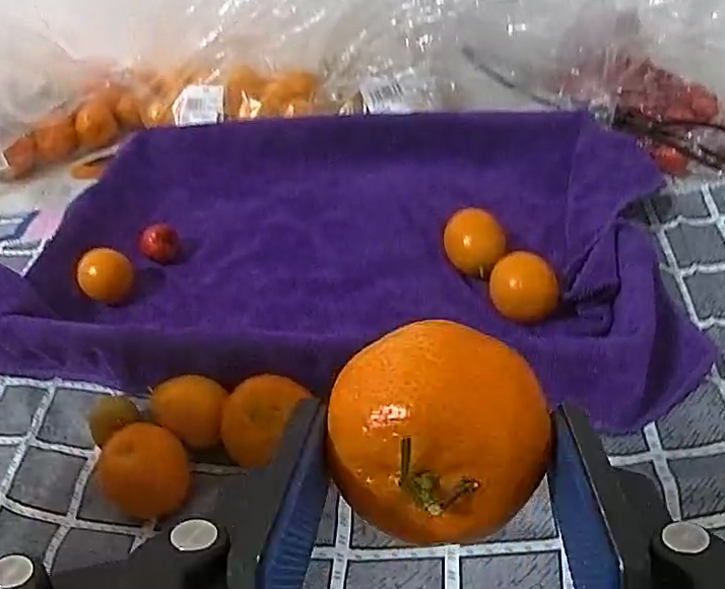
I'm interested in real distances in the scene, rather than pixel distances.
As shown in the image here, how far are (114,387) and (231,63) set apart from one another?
294 millimetres

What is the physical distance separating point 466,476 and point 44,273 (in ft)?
1.032

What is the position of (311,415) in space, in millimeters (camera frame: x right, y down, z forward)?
(-10, 22, 113)

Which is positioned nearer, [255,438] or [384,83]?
[255,438]

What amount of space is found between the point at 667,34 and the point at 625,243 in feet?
0.823

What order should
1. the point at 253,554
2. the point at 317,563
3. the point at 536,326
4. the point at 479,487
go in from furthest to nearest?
the point at 536,326 > the point at 317,563 > the point at 479,487 > the point at 253,554

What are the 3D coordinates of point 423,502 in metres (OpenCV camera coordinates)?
(0.009, 0.034, 0.099)

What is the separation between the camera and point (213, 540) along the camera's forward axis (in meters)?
0.080

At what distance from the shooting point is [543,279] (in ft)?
0.919

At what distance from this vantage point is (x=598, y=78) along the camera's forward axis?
14.65 inches

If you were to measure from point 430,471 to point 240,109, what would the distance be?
1.338ft

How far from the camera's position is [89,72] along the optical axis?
1.642ft

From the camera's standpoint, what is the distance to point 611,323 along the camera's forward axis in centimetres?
27.4

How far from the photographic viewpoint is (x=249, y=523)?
0.085 m

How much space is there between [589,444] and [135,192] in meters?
0.381

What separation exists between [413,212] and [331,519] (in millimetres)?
197

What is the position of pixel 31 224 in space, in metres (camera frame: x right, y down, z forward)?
(-0.258, -0.050, 0.437)

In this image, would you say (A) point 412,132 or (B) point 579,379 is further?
(A) point 412,132

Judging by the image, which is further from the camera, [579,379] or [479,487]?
[579,379]

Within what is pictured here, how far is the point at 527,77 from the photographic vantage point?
0.389 metres

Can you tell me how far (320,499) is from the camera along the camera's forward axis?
10.5 cm

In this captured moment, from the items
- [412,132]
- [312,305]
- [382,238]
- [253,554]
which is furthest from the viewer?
[412,132]

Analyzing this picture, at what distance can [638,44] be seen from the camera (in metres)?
0.423
